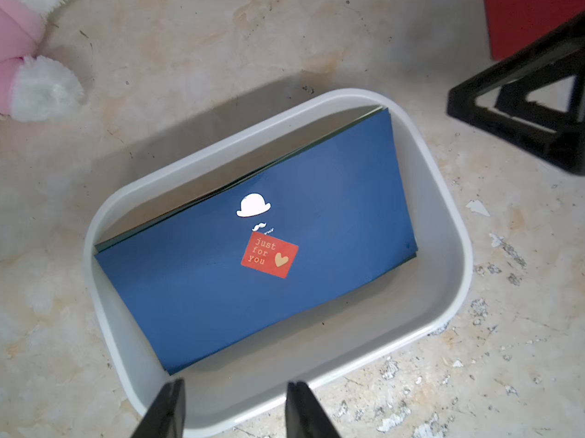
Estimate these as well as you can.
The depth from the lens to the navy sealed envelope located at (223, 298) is 222 millimetres.
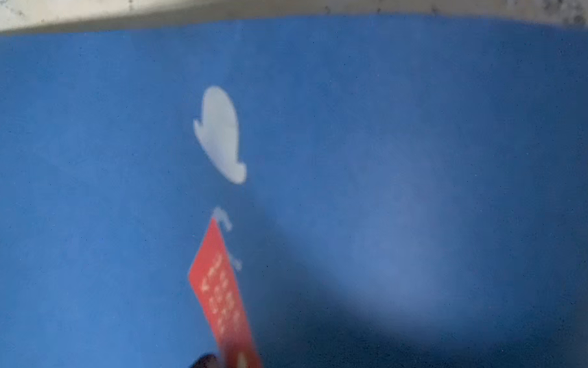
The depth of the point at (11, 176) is 138 millimetres.
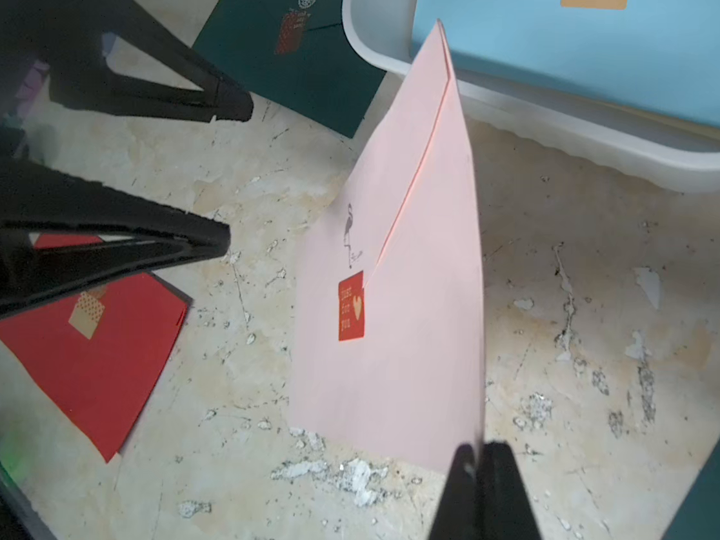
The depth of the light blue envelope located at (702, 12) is 161 millimetres.
